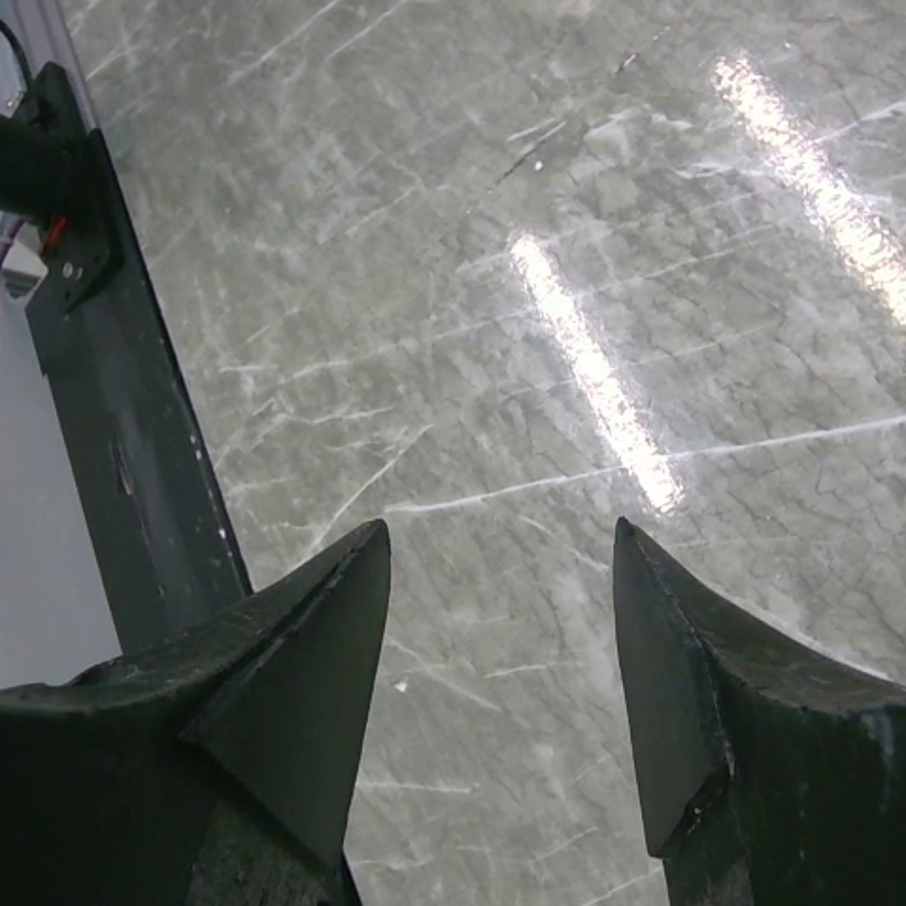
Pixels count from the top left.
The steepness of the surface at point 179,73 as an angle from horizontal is 0°.
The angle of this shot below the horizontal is 53°.
